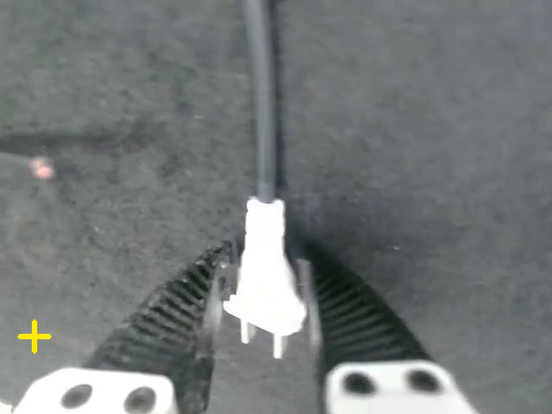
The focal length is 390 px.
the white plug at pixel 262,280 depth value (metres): 0.111
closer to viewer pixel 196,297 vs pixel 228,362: pixel 196,297
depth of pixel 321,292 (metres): 0.104
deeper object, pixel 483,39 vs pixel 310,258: pixel 310,258
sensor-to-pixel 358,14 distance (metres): 0.081
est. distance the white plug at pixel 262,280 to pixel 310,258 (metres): 0.016
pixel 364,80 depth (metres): 0.089
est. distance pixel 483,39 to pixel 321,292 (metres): 0.069
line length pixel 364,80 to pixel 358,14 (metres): 0.014
